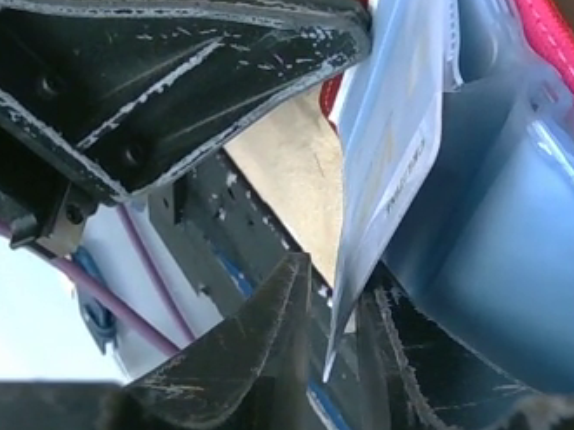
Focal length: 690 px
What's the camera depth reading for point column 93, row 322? 71.8 centimeters.
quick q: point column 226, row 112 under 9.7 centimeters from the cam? No.
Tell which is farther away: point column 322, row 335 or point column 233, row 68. Point column 322, row 335.
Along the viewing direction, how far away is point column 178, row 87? 17.9 centimeters.
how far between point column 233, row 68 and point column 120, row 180 4.5 centimeters.
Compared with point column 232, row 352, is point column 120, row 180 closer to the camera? No.
